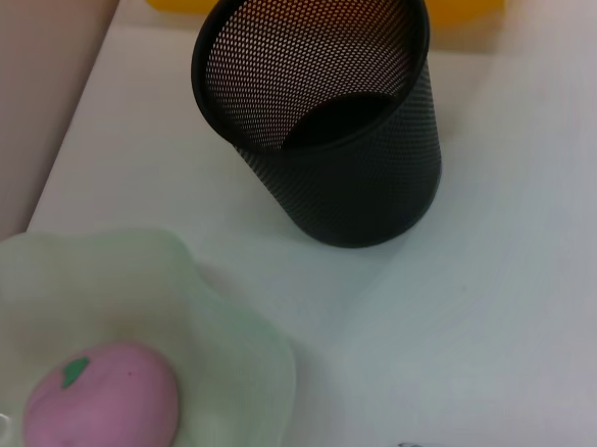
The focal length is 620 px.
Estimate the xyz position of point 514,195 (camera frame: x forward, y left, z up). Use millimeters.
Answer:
(276, -94, 12)

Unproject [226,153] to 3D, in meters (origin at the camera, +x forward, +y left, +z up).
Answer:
(0.325, 0.038, 0.037)

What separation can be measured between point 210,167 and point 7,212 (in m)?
0.114

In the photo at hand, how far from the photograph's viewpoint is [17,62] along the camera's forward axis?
0.325 metres

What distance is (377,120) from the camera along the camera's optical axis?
0.637 ft

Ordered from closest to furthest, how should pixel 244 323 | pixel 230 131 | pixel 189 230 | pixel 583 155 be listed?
pixel 230 131 < pixel 244 323 < pixel 583 155 < pixel 189 230

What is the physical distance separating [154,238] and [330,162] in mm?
89

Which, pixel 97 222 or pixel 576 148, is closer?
pixel 576 148

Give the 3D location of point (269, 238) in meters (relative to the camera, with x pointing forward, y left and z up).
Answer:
(0.302, 0.014, -0.007)

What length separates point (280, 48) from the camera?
0.262 m

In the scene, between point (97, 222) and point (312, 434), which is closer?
point (312, 434)

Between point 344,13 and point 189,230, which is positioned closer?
point 344,13

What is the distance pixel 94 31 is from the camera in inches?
14.76

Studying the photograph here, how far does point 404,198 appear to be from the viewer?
253mm

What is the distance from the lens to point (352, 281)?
28.3cm

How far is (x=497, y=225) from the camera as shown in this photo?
273mm

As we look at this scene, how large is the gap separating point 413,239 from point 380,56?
0.082 metres

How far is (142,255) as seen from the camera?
0.259 metres

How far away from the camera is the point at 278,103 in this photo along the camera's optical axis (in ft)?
0.934

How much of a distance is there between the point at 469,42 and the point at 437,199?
0.084 m

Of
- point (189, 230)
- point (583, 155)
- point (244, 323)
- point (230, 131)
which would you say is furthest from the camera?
point (189, 230)

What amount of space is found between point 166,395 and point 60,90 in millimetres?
196

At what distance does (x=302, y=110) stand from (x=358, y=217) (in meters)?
0.077
